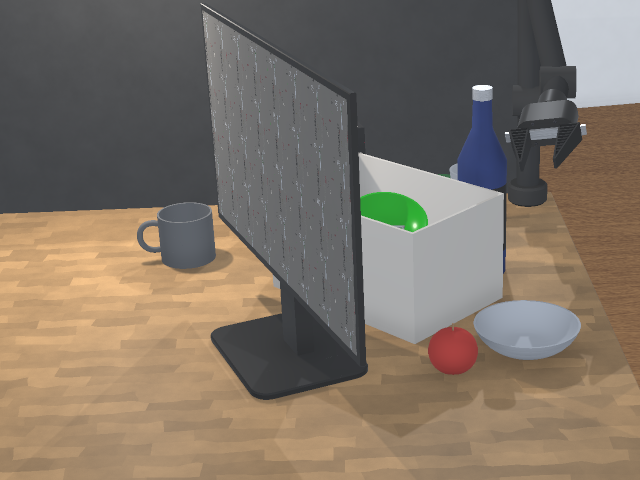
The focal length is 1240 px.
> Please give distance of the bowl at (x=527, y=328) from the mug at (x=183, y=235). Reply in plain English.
That's roughly 0.59 m.
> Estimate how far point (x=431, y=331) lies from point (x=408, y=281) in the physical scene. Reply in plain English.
Estimated: 0.10 m.
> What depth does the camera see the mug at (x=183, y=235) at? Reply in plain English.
Estimated at 2.03 m.
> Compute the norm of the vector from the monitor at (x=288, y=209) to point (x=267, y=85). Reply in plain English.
Just about 0.16 m.
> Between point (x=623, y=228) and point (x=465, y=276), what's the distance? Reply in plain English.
It comes to 2.41 m.
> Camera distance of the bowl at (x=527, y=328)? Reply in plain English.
It's about 1.78 m away.
